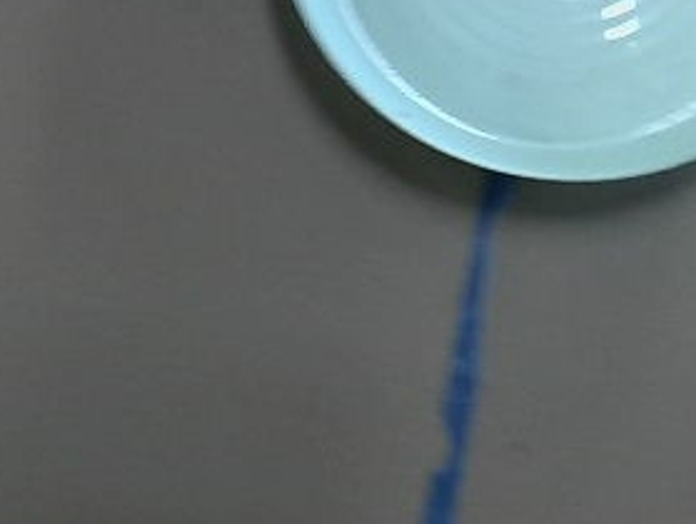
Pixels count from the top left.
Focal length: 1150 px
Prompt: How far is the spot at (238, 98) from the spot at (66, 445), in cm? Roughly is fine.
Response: Roughly 12cm in a straight line.

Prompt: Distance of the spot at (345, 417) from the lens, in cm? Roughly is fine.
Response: Estimated at 36cm.

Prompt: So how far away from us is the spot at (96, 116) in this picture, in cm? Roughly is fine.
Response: It's roughly 38cm from the lens.

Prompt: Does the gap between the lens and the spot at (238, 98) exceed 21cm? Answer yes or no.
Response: yes

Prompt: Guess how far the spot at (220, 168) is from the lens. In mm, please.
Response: 371mm.

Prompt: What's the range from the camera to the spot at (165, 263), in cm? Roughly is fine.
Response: 37cm from the camera.

